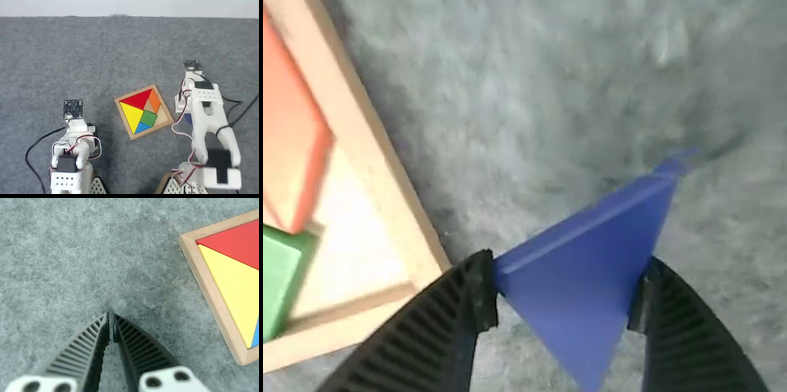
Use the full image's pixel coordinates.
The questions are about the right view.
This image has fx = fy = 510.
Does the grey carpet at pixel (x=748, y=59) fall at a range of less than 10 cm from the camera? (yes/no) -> No
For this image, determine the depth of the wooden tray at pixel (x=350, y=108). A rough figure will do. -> 13 cm
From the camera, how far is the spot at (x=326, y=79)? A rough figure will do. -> 13 cm
